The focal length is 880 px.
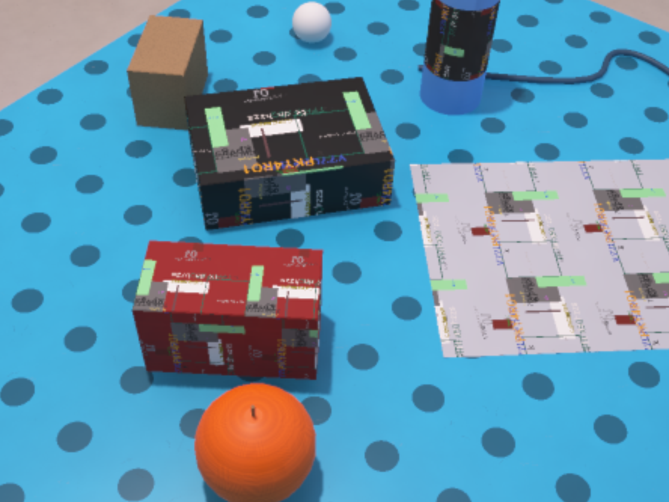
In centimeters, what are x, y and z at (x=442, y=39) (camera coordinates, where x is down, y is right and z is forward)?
(-18.8, 9.6, 78.2)

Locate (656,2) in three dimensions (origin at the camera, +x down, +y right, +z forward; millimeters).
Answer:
(-748, 968, 2627)

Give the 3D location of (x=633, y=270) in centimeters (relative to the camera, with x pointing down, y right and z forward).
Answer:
(1.6, 24.5, 71.4)

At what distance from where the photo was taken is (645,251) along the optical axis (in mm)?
729

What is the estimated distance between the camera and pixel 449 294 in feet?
2.268

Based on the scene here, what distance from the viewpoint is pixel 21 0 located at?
99.23 inches

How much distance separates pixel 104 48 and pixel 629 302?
56.0 centimetres

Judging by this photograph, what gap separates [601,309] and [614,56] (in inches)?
13.36

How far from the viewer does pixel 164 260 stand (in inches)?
24.03

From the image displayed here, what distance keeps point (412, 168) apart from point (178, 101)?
21.6 centimetres

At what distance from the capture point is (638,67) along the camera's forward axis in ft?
2.947

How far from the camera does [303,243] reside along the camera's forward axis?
72.3 cm

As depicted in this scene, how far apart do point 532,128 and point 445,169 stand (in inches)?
4.18

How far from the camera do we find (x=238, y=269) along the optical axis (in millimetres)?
607

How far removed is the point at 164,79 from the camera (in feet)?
2.522

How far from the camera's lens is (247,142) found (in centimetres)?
72.4
